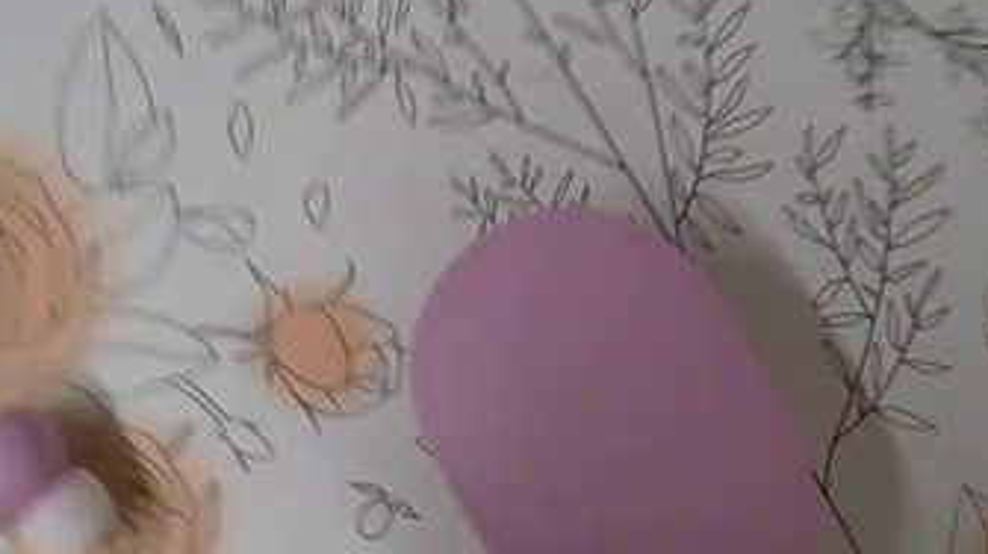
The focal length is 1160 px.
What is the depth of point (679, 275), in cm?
14.3
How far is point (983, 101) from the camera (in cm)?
16.9
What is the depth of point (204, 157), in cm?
16.7
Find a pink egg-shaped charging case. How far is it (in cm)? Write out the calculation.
Pixel: (611, 437)
Opposite edges: (474, 524), (755, 357)
Apparent size = sqrt((755 - 474)^2 + (524 - 357)^2) = 327 px
Actual size ≈ 4.0 cm
Distance = focal length * actual size / apparent size = 1160 * 4.0 / 327 = 14.2 cm
